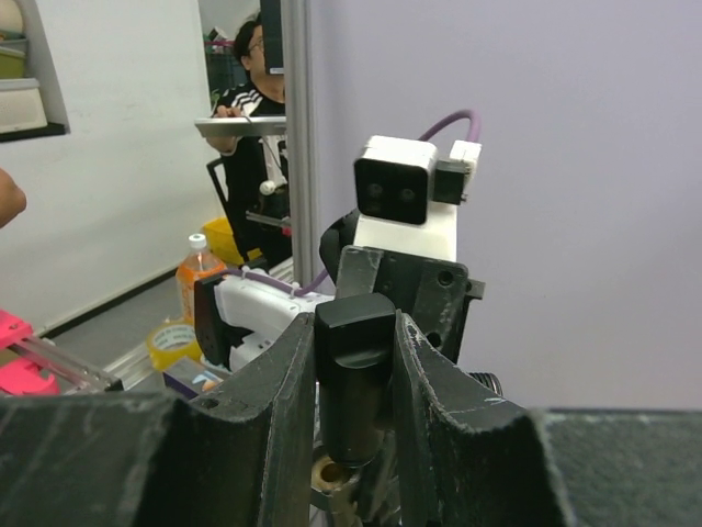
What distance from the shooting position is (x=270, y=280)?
482mm

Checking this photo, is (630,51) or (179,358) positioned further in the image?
(179,358)

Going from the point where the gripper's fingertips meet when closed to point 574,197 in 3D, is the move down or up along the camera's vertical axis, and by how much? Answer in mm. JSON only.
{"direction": "up", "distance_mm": 109}

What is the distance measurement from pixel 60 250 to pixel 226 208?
0.989 meters

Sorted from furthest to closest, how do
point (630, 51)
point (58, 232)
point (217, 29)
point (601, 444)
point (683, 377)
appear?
point (217, 29) > point (58, 232) > point (683, 377) > point (630, 51) > point (601, 444)

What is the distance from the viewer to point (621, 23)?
449 mm

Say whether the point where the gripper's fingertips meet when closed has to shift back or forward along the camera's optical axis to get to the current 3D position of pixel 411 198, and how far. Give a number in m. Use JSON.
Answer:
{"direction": "forward", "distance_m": 0.085}

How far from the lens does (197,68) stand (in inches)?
101.33

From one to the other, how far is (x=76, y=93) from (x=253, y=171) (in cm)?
114.5

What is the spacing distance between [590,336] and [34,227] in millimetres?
2336

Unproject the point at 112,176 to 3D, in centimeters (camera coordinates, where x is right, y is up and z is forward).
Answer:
(-130.7, 49.7, 226.0)

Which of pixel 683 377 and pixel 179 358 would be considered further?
pixel 179 358

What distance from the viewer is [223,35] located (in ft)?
9.272

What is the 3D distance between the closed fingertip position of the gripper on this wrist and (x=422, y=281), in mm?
78

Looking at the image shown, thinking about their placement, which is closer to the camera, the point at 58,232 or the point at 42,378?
the point at 42,378

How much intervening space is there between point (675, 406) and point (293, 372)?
0.233 ft

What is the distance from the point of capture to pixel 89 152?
2.133 m

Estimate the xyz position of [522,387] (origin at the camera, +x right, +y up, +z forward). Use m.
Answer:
(0.256, -0.183, 0.674)

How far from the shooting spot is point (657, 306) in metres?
0.538

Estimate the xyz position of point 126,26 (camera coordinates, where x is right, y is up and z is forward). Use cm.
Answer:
(-117.4, 122.6, 214.7)

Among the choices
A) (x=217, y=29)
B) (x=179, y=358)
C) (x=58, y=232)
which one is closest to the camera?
(x=179, y=358)

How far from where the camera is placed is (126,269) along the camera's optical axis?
2465mm

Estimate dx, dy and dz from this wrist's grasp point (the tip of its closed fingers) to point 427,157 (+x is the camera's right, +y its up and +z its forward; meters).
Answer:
(0.036, 0.076, 0.073)

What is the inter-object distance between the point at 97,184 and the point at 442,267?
2.465 meters

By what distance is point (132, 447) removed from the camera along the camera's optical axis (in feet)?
0.104

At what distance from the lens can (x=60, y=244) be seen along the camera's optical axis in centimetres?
211.7

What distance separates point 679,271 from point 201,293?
57.1cm
